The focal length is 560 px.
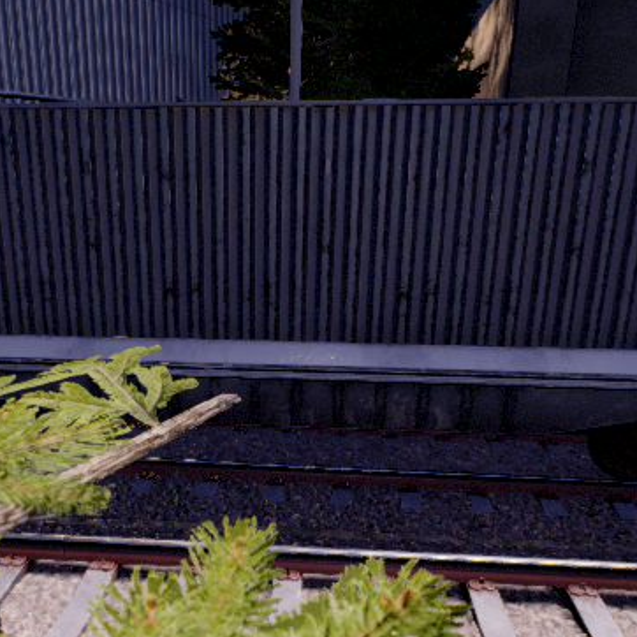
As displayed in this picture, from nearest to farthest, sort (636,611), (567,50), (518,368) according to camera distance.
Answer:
(636,611) < (518,368) < (567,50)

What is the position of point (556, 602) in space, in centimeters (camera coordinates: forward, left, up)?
(430, -189, -227)

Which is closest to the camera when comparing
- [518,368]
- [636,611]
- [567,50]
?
[636,611]

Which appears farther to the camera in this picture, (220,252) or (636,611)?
(220,252)

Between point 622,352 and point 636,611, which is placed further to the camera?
point 622,352

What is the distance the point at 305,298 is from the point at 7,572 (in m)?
3.88

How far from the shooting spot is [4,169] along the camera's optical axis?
613cm

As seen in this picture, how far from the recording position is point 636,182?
610 centimetres

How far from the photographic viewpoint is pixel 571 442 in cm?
859

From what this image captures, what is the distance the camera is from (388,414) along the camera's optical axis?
6.22 m

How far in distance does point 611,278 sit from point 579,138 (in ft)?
4.65

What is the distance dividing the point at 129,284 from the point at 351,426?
115 inches

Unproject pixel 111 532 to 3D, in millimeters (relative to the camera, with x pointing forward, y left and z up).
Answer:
(5277, 2100, -2166)

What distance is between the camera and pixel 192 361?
6080mm

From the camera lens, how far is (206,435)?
8295mm

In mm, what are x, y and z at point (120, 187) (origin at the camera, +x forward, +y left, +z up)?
(6130, 2115, 1336)

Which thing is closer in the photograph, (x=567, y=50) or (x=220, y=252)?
(x=220, y=252)

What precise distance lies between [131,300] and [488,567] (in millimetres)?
4508

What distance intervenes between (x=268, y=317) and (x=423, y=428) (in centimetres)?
210

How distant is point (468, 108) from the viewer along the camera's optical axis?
19.8 ft

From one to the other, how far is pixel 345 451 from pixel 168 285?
11.2 feet

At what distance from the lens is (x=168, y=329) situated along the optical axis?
6239mm

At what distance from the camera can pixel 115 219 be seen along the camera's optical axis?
6147 mm
